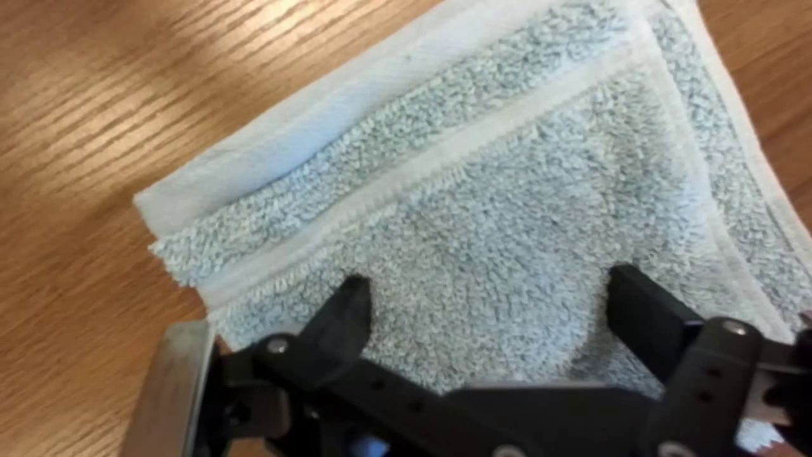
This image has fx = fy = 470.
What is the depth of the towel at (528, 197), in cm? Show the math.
Actual size ≈ 21.2 cm
Edge pixels: (136, 197), (786, 197)
Apparent size = 786 - 136 = 650 px
Depth = focal length · actual size / apparent size = 470 · 21.2 / 650 = 15.3 cm
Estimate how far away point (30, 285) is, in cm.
15.3
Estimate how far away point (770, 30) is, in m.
0.158
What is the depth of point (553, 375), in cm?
15.9
